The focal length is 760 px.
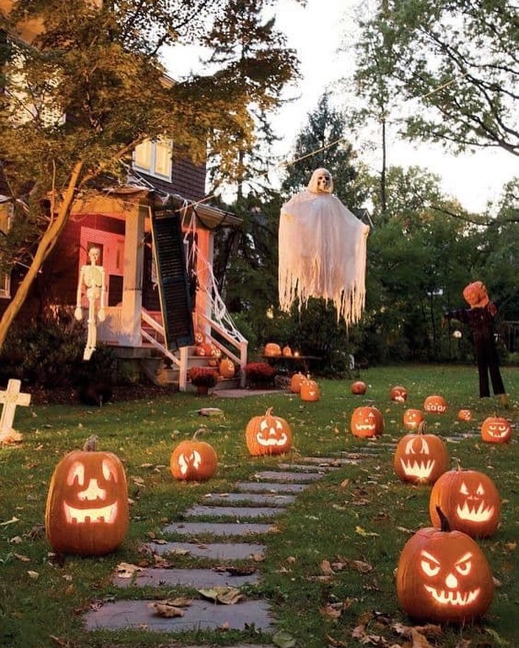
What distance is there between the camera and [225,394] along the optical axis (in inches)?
578

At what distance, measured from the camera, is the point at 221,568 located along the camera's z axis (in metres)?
3.92

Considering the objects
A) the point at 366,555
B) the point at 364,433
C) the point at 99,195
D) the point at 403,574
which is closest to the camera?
the point at 403,574

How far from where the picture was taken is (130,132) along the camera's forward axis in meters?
9.51

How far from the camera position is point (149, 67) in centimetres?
984

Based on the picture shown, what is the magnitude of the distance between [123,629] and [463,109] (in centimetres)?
1631

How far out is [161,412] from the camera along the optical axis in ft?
36.7

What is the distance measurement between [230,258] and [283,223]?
1225 centimetres

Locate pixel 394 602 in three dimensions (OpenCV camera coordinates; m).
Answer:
(0.63, 1.30, 3.54)

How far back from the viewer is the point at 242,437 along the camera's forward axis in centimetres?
871

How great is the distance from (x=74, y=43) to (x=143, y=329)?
23.1 feet

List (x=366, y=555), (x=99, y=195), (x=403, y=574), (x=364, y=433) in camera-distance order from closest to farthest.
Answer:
(x=403, y=574), (x=366, y=555), (x=364, y=433), (x=99, y=195)

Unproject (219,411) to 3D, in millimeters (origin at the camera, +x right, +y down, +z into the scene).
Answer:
(-566, 1248, 10797)

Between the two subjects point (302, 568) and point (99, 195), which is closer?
point (302, 568)

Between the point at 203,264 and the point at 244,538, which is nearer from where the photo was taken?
the point at 244,538

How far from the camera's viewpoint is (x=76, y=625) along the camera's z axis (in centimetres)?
310

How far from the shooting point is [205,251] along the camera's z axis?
16.9 metres

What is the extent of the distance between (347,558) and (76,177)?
6.89 meters

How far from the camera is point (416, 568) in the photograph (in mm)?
3352

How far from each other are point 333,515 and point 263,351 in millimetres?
15250

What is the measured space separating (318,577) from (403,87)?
15417mm

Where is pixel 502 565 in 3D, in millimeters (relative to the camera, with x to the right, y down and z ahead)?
(1326, 1322, 4137)

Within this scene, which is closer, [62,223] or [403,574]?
[403,574]
